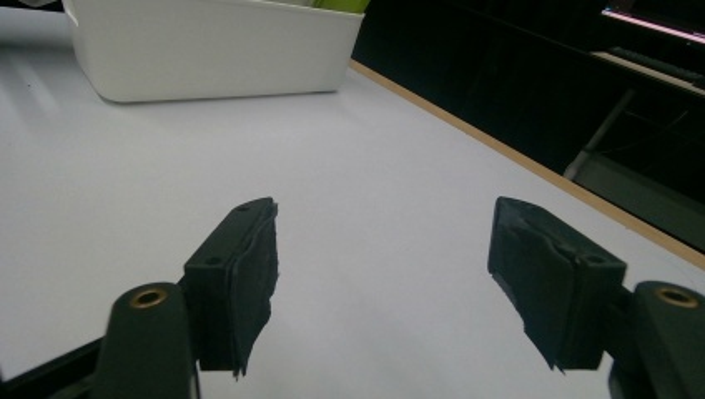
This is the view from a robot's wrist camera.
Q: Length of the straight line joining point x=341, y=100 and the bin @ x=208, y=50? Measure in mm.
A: 169 mm
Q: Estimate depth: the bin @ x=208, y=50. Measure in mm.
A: 318 mm
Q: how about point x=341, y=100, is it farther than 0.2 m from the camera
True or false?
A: true
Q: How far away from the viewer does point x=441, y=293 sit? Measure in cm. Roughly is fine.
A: 22 cm
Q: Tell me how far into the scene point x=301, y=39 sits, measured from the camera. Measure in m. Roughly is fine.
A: 0.37 m
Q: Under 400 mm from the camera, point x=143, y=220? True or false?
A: true
